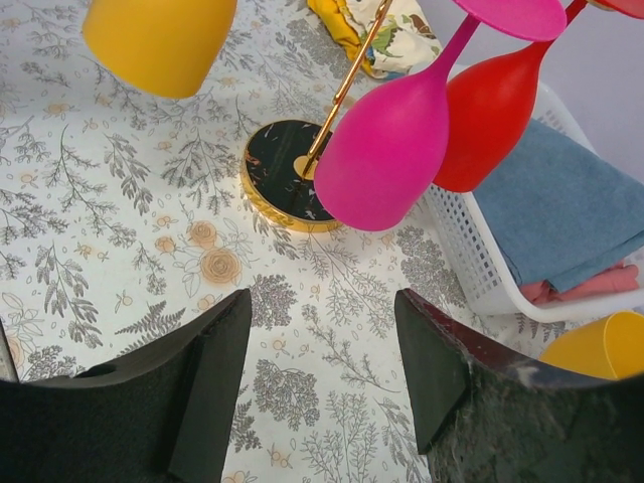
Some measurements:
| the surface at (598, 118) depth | 56.2 centimetres |
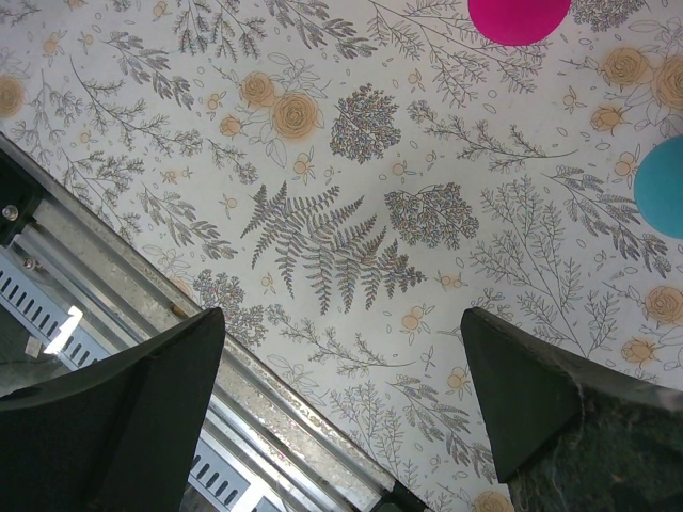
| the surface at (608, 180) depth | 30.6 centimetres |
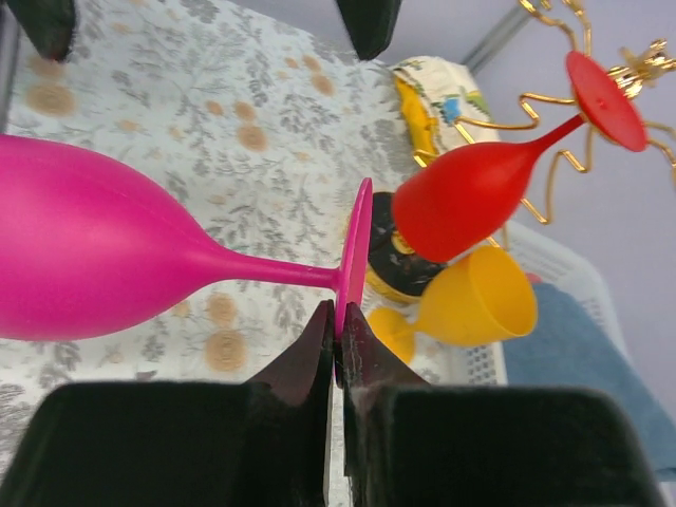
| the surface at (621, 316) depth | 60.0 centimetres |
